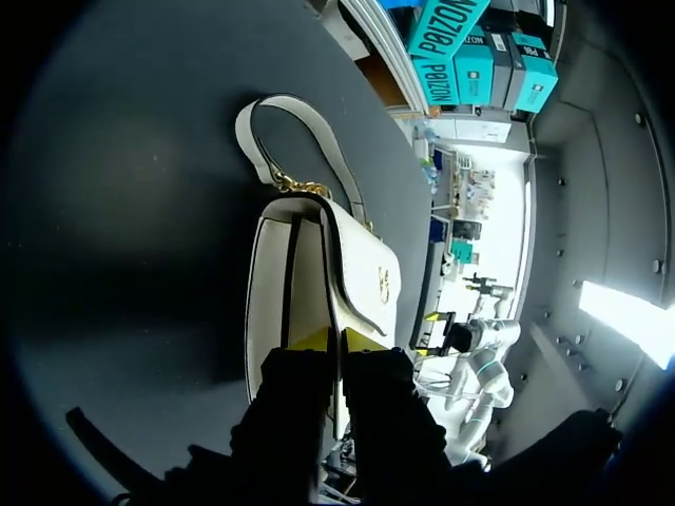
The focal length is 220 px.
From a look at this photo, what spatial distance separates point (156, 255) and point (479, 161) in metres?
5.899

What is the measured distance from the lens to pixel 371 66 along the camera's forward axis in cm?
83.2

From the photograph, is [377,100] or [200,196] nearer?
[200,196]

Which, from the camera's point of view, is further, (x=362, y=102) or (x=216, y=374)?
(x=362, y=102)

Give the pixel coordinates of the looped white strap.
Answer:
(245, 129)

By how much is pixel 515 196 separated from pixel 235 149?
6.028 m

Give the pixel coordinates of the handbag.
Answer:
(364, 273)

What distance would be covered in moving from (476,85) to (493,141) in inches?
178.50

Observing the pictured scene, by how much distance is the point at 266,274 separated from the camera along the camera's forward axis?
0.134 meters

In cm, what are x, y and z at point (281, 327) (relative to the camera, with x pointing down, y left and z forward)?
(4.8, 3.5, 13.2)

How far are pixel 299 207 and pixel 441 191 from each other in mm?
5235

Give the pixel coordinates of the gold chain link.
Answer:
[295,187]

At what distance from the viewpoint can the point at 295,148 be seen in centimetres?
16.8

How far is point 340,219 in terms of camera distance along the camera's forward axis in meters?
0.118

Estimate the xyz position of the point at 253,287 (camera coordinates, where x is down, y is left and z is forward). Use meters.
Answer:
(0.023, 0.052, 0.132)

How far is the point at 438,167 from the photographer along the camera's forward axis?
437.5 centimetres

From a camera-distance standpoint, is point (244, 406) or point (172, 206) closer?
point (172, 206)

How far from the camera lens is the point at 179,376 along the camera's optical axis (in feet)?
0.322

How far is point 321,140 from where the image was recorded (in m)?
0.189

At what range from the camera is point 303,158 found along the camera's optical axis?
17.8 cm

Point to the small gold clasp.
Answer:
(382,284)
